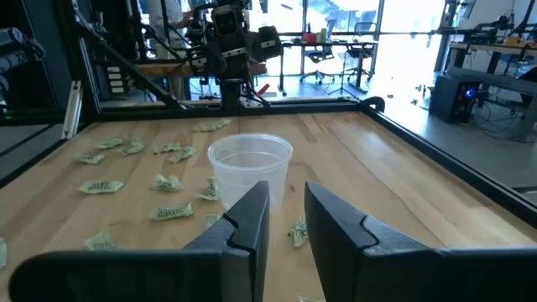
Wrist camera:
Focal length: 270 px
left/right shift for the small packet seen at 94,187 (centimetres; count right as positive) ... -27.6
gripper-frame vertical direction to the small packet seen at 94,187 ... down
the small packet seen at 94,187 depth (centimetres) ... 41.6
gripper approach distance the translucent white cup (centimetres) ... 26.9
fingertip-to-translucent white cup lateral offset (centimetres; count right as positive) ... -3.8
